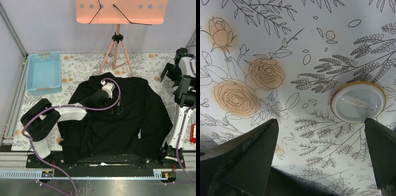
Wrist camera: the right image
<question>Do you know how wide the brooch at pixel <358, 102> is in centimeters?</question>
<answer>Approx. 4.2 centimetres.</answer>
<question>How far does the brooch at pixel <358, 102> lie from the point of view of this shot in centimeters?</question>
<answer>Approx. 13.8 centimetres.</answer>
